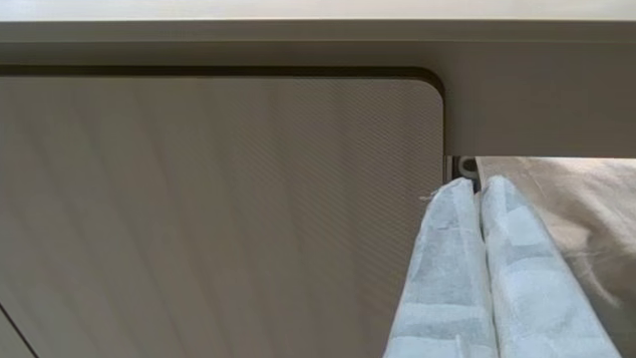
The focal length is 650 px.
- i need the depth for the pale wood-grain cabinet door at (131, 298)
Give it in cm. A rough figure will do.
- Looks like 60 centimetres.
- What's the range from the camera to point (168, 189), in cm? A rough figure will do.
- Close to 51 centimetres.
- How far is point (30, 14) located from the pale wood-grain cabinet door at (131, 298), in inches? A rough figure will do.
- ~10 inches
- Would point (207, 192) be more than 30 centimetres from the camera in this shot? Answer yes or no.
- yes
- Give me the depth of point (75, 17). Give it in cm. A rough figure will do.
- Roughly 45 centimetres from the viewpoint.
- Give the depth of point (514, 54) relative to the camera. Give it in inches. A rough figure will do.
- Depth: 16 inches.
